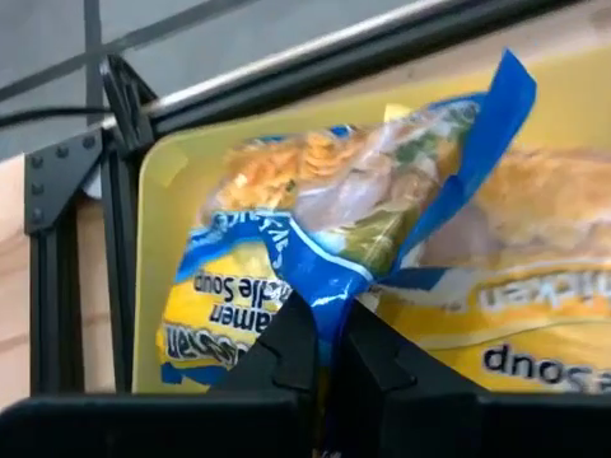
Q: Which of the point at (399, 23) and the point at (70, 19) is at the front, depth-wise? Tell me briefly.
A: The closer one is the point at (399, 23).
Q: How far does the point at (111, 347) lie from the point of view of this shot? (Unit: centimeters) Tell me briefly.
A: About 23.1cm.
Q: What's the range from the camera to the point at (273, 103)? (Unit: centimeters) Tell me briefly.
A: The camera is 25.8cm from the point at (273, 103).
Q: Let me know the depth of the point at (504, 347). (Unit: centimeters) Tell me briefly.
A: Roughly 11.9cm.
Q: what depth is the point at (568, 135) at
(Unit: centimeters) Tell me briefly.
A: Maybe 19.3cm.
